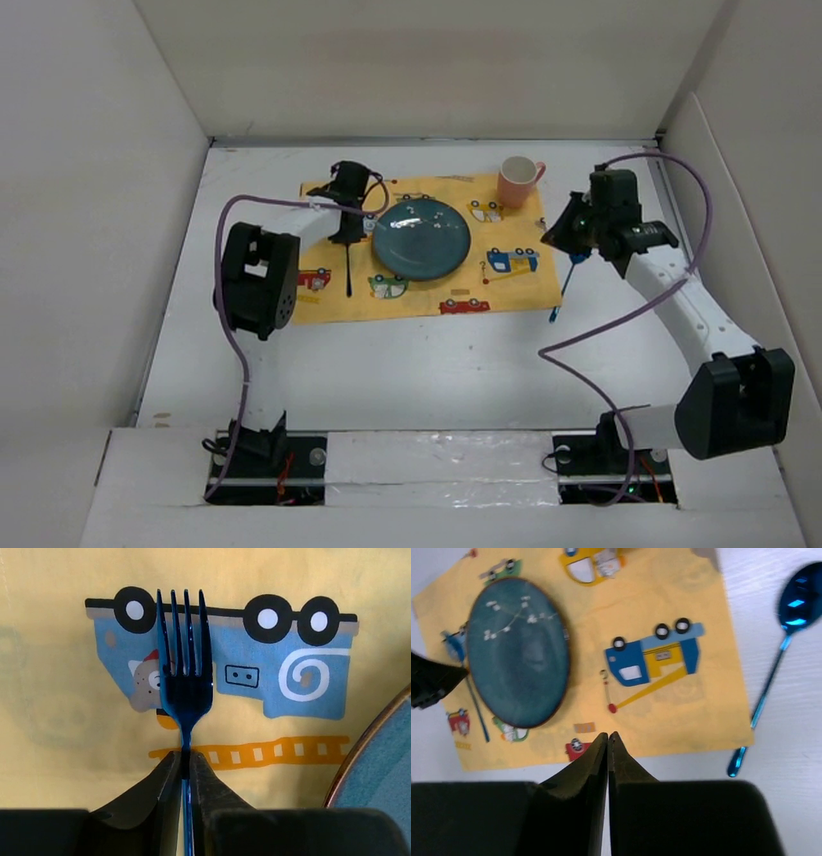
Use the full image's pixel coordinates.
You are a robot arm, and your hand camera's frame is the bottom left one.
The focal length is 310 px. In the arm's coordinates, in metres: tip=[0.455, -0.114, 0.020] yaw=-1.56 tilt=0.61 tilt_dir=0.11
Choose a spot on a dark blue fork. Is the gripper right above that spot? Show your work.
Dark blue fork: pixel (187, 695)
Spot straight below the gripper: (184, 757)
Gap right in the image ≈ 0.002 m
Gap up in the image ≈ 0.032 m
Image right, in the arm's axes = (cos(yaw), sin(yaw)) = (cos(-1.56), sin(-1.56)) = (0.011, -1.000)
Image up, in the arm's axes = (-sin(yaw), cos(yaw)) = (1.000, 0.011)
Move = gap right · image right + gap up · image up = 0.002 · (0.011, -1.000) + 0.032 · (1.000, 0.011) = (0.032, -0.002) m
New position = tip + move = (0.455, -0.114) + (0.032, -0.002) = (0.487, -0.116) m
Distance to move = √(0.032² + (-0.002)²) = 0.032 m
Lined up (within 0.02 m)? 0.032 ≥ 0.02, so no
